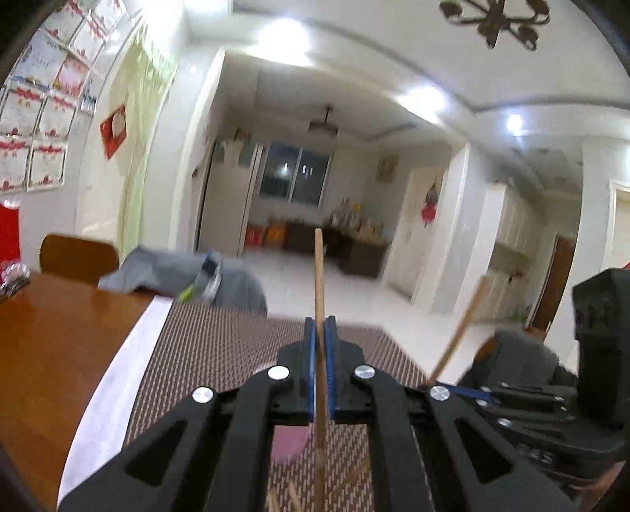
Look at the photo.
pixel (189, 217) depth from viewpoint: 238.2 cm.
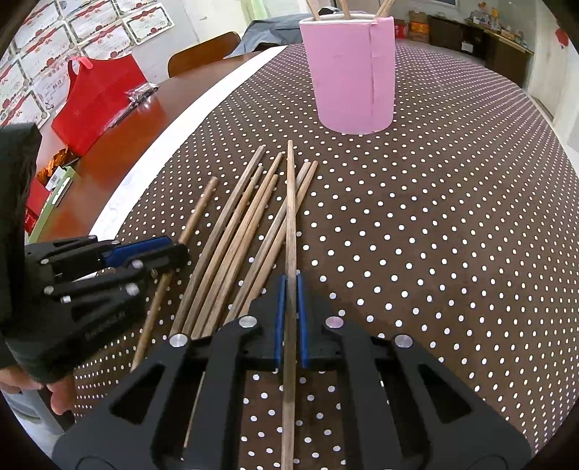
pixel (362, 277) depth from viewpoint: 12.4 cm.
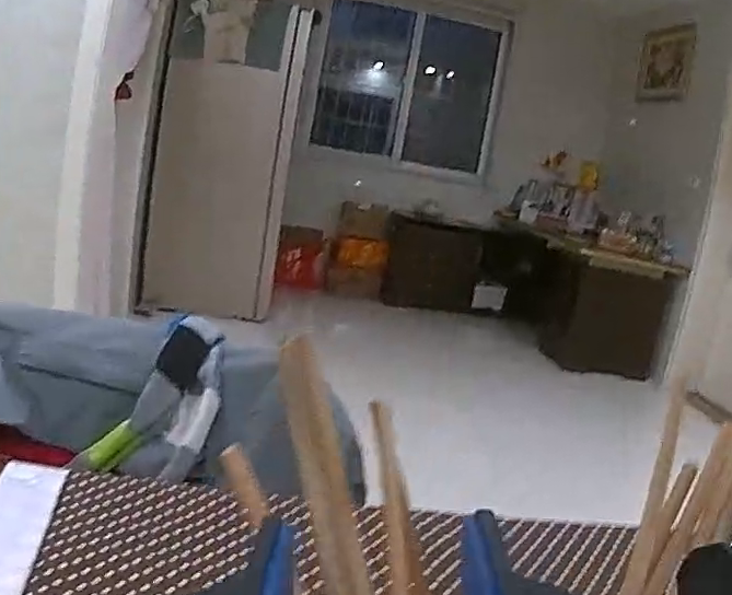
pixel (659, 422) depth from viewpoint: 310.3 cm.
